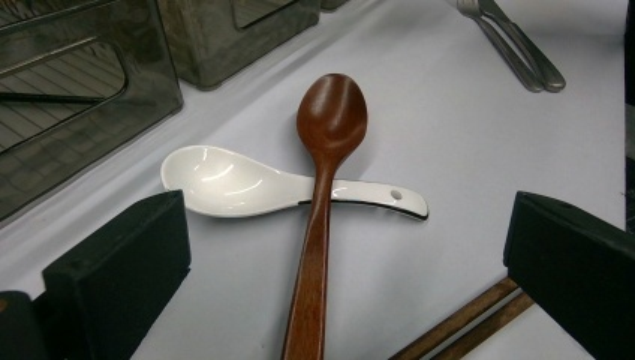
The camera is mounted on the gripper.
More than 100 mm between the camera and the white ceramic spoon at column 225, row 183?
Yes
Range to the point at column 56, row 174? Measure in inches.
6.5
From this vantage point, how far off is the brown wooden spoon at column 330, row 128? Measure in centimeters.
18.1
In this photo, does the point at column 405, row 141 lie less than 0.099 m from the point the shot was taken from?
No
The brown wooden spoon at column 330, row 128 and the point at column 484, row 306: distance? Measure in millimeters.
114
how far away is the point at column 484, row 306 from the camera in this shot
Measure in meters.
0.142
